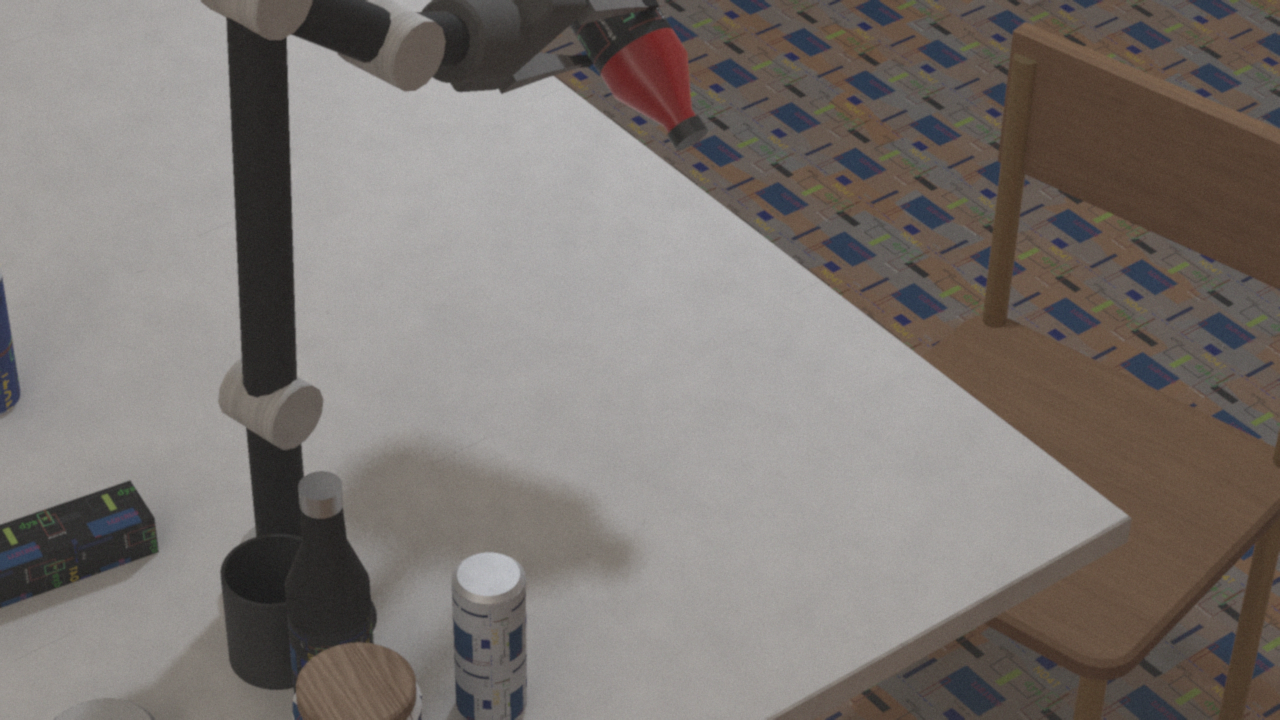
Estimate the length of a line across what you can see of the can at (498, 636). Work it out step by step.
Physical span ≈ 5.2 cm
Edges: (453, 637), (526, 636)
Span in pixels = √((526 - 453)² + (637 - 636)²) = 73 px
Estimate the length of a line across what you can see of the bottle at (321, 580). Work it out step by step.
Physical span ≈ 5.8 cm
Edges: (285, 584), (368, 577)
Span in pixels = √((368 - 285)² + (584 - 577)²) = 83 px
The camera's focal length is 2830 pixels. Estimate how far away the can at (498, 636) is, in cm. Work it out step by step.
Distance from the camera = focal length · physical span / span in pixels = 2830 · 5.2 / 73 = 201.6 cm
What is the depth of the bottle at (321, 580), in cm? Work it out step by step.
Distance from the camera = focal length · physical span / span in pixels = 2830 · 5.8 / 83 = 197.8 cm
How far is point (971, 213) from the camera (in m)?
4.196
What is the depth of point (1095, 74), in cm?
297.7
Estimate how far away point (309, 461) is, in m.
2.310
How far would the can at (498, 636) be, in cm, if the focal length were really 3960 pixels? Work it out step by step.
Distance from the camera = focal length · physical span / span in pixels = 3960 · 5.2 / 73 = 282.1 cm
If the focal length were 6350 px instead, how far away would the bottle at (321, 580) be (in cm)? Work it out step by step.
Distance from the camera = focal length · physical span / span in pixels = 6350 · 5.8 / 83 = 443.7 cm
